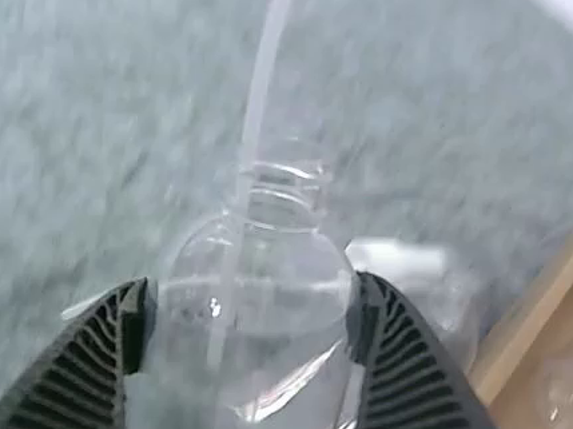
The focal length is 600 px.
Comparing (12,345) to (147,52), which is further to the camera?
(147,52)

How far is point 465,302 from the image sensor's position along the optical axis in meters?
0.250

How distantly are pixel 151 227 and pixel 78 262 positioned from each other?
3.1cm

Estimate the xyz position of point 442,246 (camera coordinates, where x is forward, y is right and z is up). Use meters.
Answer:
(0.270, 0.069, -0.014)

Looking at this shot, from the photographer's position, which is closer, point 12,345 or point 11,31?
point 12,345

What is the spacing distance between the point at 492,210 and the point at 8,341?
0.709 feet

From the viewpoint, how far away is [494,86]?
1.175 ft

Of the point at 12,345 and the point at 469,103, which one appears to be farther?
the point at 469,103

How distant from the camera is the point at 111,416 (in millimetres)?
93

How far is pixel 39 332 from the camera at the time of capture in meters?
0.203

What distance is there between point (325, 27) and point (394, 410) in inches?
11.06

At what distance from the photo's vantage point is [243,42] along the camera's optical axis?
0.320 meters

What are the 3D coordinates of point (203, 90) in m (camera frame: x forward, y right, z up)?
(0.292, -0.041, 0.061)

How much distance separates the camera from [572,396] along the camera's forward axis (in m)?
0.254

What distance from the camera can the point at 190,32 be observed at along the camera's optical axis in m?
0.315

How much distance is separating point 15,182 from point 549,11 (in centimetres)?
37.3

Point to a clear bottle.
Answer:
[253, 338]

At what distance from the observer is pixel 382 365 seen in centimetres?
10.4
